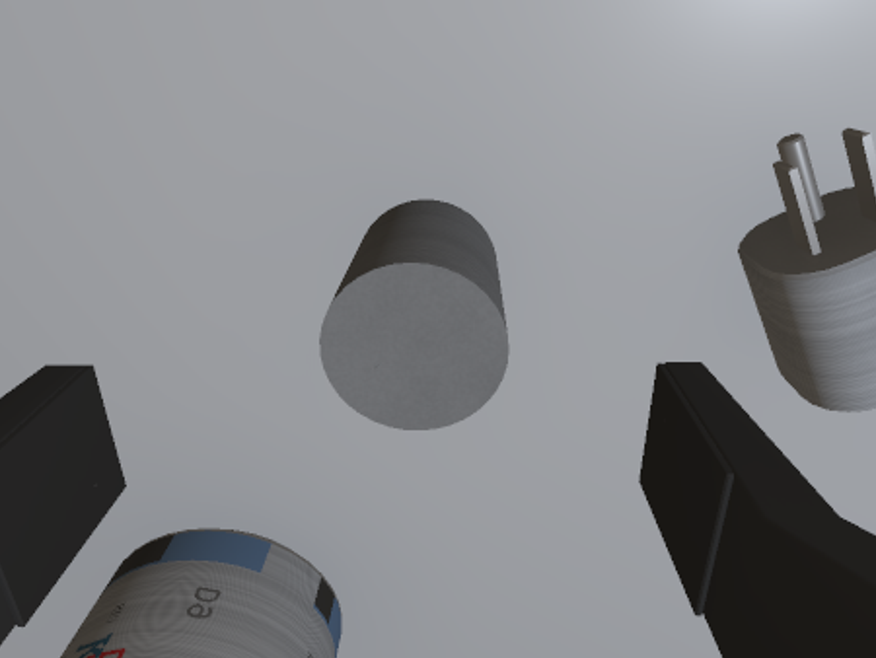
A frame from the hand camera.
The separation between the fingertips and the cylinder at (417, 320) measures 0.020 m.
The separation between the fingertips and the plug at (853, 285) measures 0.085 m.
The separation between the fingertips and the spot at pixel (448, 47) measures 0.076 m.
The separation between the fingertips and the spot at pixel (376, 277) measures 0.024 m.
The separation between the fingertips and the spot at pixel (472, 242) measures 0.043 m.
